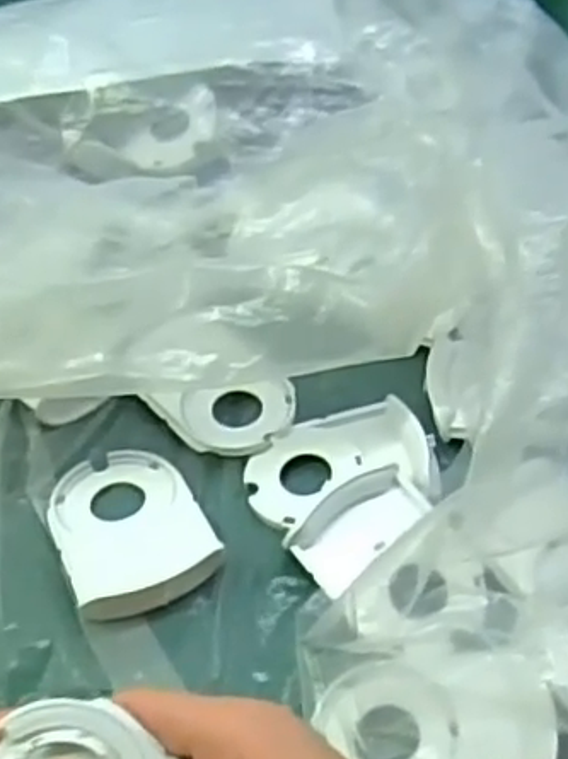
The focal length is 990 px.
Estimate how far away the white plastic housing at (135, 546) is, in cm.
40.9
